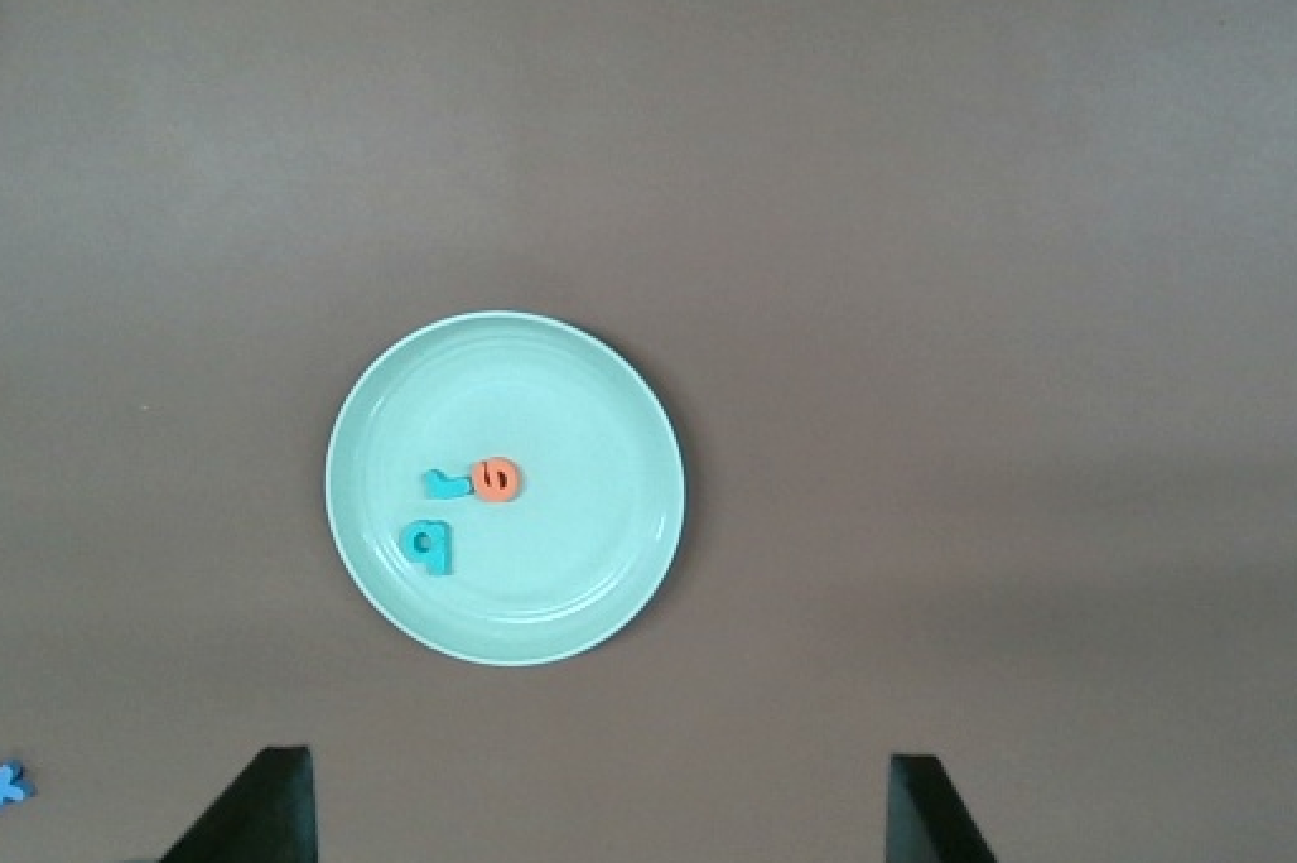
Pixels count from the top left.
- I'm about to grab the blue plate at x=553, y=566. How wide is it?
- Approx. 197 mm
- Where along the depth axis is the blue plate at x=553, y=566, counting from the camera?
- Approx. 560 mm
